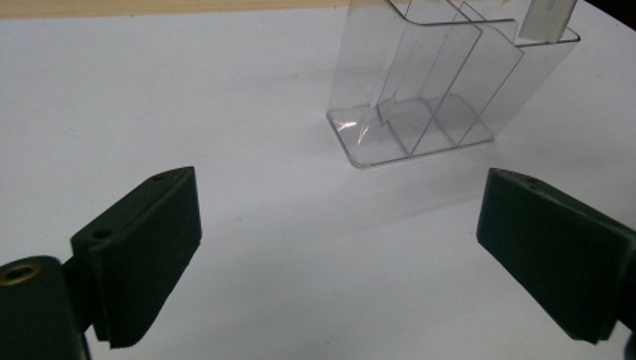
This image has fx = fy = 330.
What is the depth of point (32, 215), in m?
0.172
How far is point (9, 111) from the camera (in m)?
0.209
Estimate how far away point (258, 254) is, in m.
0.176
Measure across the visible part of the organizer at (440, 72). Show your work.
Actual span: about 13.4 cm
Opposite edges: (333, 84), (540, 84)
Apparent span = 540 - 333 = 207 px
